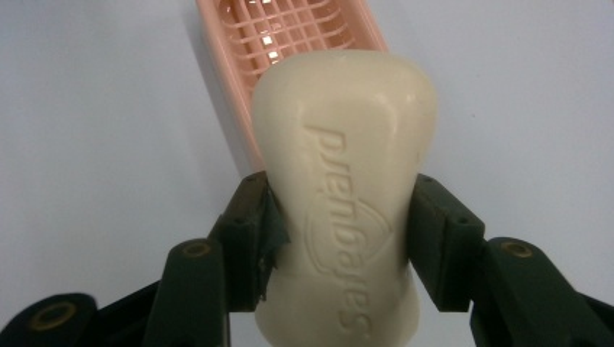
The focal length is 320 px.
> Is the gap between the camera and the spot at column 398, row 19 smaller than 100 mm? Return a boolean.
False
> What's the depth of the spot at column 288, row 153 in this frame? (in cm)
8.1 cm
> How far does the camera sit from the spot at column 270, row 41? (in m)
0.173 m
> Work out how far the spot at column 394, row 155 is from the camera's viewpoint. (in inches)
3.2 in
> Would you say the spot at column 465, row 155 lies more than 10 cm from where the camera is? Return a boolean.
True
